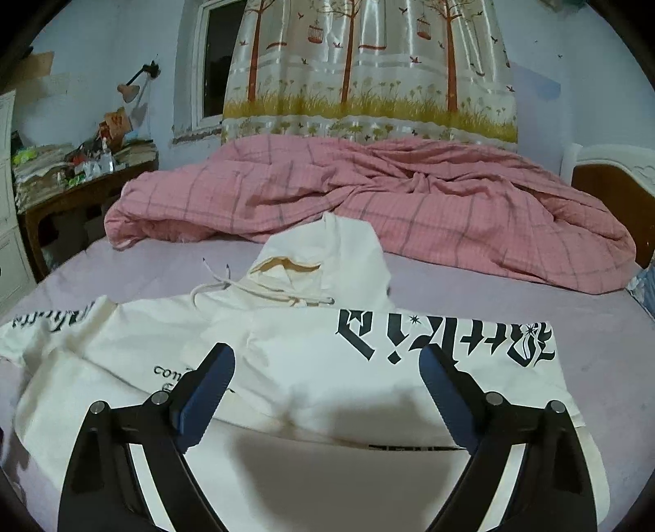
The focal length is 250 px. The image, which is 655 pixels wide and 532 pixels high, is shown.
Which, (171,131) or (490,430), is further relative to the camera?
(171,131)

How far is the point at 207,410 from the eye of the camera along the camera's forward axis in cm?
7.5

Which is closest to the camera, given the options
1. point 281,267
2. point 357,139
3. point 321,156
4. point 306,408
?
point 306,408

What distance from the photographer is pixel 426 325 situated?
27.0 centimetres

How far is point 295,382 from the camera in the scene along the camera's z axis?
0.776 feet

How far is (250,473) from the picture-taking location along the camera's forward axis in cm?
14.7

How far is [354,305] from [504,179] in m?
0.476

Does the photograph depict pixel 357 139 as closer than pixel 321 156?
No

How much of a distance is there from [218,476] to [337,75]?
1275mm

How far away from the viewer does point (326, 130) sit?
38.91 inches

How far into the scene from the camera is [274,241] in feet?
1.517

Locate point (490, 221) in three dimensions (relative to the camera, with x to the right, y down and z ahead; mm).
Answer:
(329, -108, 420)

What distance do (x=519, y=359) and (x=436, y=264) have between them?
25.8 cm

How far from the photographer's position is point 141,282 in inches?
15.37

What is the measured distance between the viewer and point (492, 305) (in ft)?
1.138

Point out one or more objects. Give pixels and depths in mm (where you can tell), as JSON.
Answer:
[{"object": "cream hoodie", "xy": [311, 368], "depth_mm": 253}, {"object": "lilac bed sheet", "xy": [491, 291], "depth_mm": 379}, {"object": "wooden headboard", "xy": [613, 184]}, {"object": "crumpled pink checked quilt", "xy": [368, 205], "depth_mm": 534}, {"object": "cluttered wooden table", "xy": [83, 188]}, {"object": "printed curtain", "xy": [368, 66], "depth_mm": 759}]

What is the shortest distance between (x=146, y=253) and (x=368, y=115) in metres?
0.937

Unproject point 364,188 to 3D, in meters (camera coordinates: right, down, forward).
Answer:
(0.090, -0.206, 0.568)
